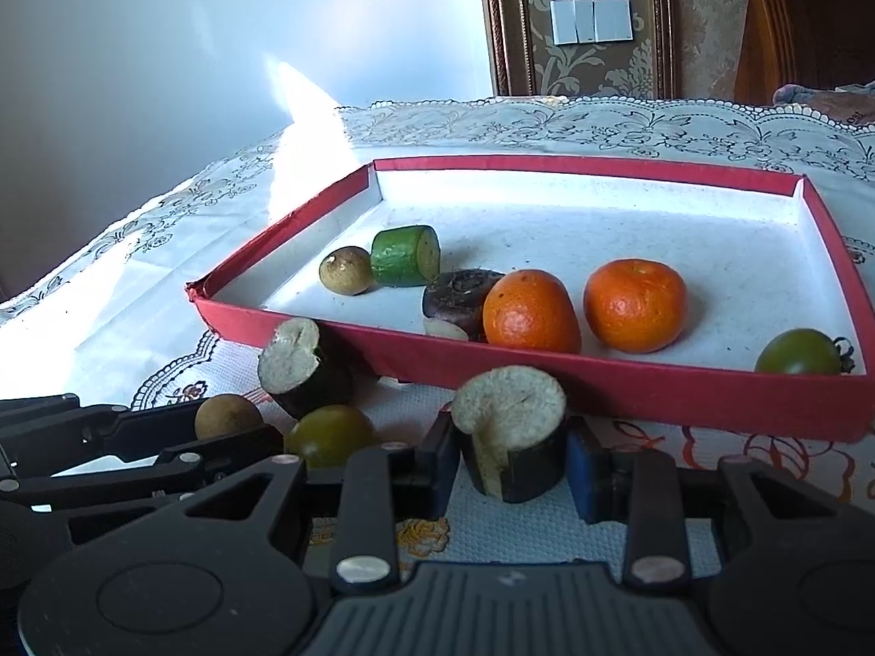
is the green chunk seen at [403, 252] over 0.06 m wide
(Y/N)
N
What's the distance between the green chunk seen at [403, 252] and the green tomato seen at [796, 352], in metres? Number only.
0.188
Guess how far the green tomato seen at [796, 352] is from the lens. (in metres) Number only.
0.155
